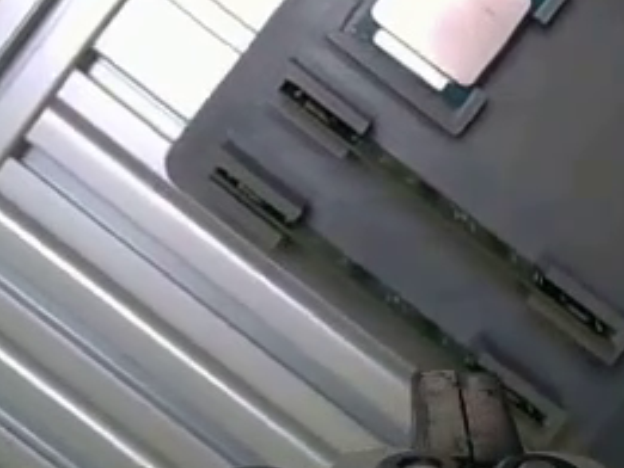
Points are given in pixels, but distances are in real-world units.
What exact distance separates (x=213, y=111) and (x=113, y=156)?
41mm

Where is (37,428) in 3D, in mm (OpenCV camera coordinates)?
(-99, 69, 356)

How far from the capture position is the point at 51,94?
13.34 inches

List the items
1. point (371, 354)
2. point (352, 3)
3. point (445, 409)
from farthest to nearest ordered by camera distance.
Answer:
1. point (371, 354)
2. point (352, 3)
3. point (445, 409)

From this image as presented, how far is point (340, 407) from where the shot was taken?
344 millimetres

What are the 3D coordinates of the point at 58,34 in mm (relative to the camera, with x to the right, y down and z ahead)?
(-89, -71, 334)

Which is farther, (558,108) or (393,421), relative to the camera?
(393,421)

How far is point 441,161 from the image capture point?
12.63 inches

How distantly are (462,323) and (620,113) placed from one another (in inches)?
3.57

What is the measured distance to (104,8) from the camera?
1.087 ft

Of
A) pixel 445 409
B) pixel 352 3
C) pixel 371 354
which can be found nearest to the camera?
pixel 445 409

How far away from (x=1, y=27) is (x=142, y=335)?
0.120 meters

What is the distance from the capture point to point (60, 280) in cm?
34.8

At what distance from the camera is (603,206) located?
318mm

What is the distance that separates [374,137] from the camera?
0.321m

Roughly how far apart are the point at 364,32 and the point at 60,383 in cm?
16.7

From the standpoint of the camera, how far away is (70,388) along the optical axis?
35.3 centimetres

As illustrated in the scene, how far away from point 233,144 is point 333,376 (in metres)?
0.091

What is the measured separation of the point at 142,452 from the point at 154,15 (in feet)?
0.515

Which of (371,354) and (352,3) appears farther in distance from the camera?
(371,354)

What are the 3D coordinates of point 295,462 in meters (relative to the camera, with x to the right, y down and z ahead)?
(-0.005, 0.081, 0.348)

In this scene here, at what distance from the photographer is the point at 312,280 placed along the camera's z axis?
1.101 feet
